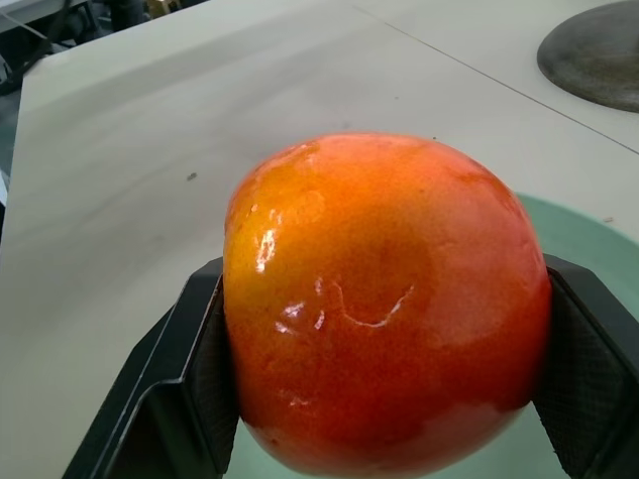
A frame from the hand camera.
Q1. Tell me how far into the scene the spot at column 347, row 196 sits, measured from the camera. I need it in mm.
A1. 65

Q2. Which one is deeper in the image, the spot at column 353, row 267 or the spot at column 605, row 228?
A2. spot at column 605, row 228

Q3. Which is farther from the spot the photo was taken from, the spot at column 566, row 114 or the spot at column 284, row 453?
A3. spot at column 566, row 114

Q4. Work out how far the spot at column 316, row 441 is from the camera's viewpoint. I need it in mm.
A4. 62

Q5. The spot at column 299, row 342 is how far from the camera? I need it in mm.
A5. 61

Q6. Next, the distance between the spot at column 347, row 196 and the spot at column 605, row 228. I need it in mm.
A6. 180

